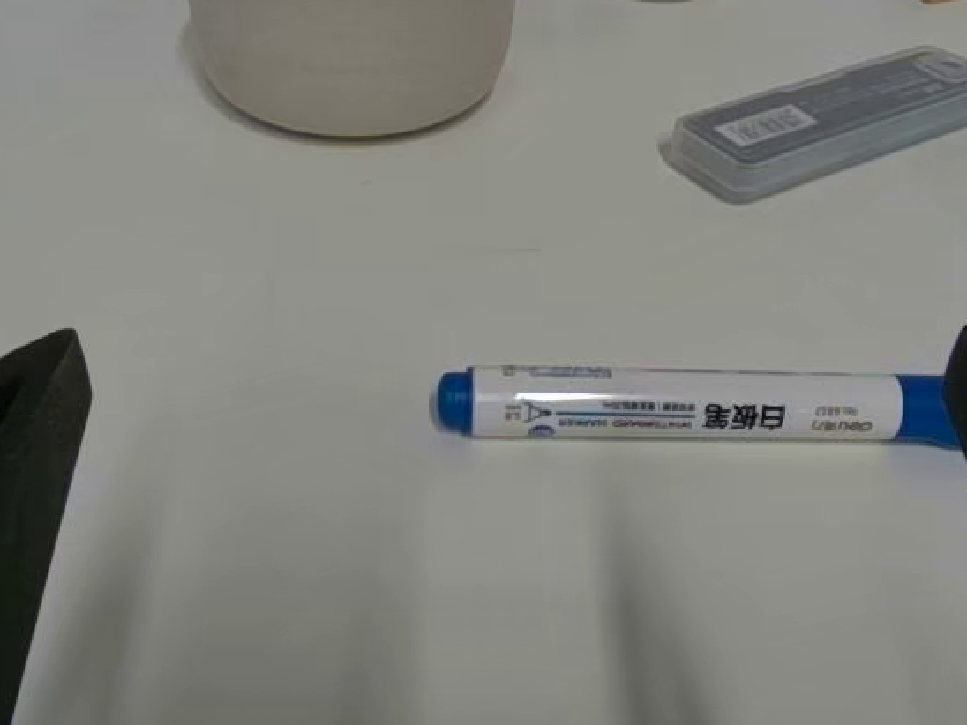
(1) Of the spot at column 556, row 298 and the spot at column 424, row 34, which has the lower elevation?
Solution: The spot at column 556, row 298
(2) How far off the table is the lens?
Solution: 18.0 centimeters
